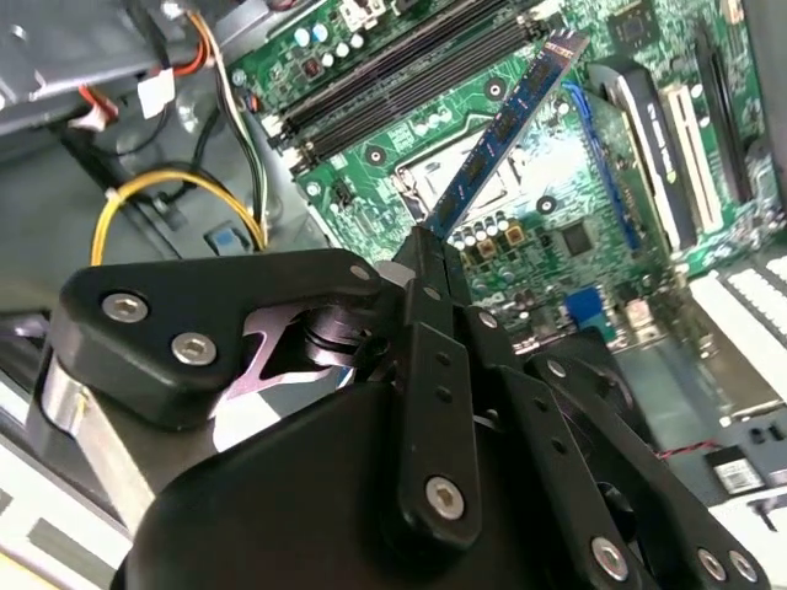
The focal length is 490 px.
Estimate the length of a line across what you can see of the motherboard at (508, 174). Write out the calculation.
Real size ≈ 27.6 cm
Edges: (293, 174), (774, 174)
Apparent size = 774 − 293 = 481 px
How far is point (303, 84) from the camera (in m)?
0.264
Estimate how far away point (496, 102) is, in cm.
26.5
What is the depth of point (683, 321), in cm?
26.3
